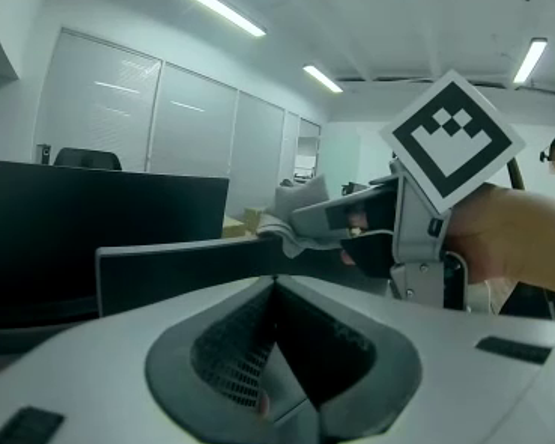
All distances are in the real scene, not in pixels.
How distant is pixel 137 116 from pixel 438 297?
9.062 feet

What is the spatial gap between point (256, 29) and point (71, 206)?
2.679 m

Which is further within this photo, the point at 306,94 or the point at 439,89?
the point at 306,94

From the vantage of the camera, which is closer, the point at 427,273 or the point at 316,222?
the point at 427,273

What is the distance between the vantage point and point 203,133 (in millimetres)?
2733

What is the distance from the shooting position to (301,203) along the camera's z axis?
234mm

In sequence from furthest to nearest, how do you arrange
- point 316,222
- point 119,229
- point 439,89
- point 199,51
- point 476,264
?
point 199,51 → point 119,229 → point 316,222 → point 476,264 → point 439,89

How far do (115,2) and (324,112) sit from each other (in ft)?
14.707

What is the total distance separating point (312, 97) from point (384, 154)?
1.962 m

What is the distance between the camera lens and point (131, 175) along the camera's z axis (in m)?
0.342

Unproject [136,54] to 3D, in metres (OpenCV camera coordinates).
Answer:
(-1.558, -1.726, 1.769)

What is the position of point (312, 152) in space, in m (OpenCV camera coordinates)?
(0.768, -1.494, 4.770)

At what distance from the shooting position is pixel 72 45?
1279 millimetres

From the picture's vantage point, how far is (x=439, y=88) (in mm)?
105

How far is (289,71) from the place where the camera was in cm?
359.6

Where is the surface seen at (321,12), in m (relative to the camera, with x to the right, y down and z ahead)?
(0.638, -2.823, 2.260)

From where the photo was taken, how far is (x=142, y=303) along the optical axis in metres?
0.146

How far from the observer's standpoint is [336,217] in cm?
18.3

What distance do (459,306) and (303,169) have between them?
4702 mm

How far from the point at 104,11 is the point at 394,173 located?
3000 mm

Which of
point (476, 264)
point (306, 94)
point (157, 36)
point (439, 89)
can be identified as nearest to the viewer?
point (439, 89)

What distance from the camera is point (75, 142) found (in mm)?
1669

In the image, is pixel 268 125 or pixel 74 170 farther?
pixel 268 125
